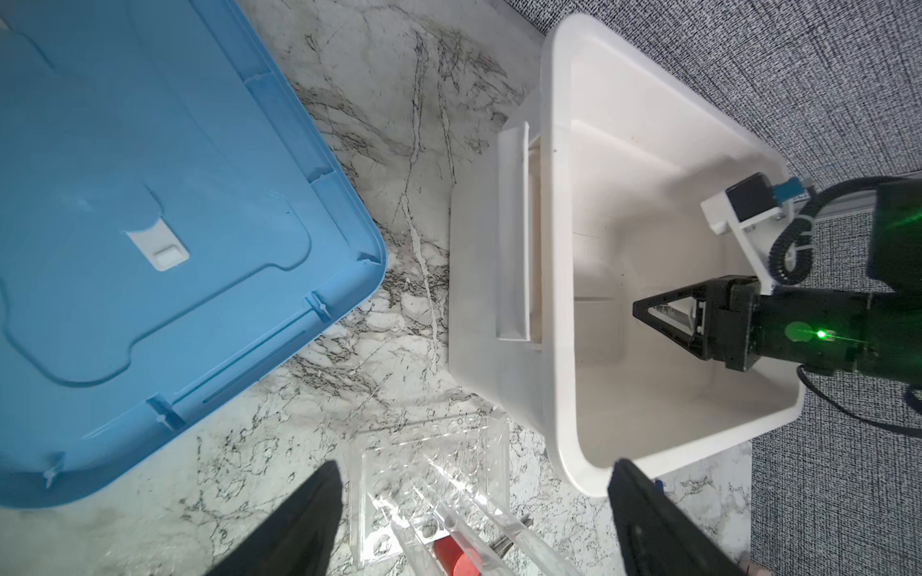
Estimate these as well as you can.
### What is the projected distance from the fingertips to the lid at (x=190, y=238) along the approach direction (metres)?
About 0.146 metres, forward only.

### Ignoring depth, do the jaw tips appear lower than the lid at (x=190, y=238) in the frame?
Yes.

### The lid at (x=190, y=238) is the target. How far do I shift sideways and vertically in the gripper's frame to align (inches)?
Move the gripper 7.2 inches left and 1.0 inches up.

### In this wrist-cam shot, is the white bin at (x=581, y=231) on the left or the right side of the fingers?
From what I can see, right.

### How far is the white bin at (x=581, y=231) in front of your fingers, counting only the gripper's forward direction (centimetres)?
Around 33.3 centimetres forward.

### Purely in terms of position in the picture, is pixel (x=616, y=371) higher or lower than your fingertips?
Pixel (x=616, y=371) is higher in the picture.

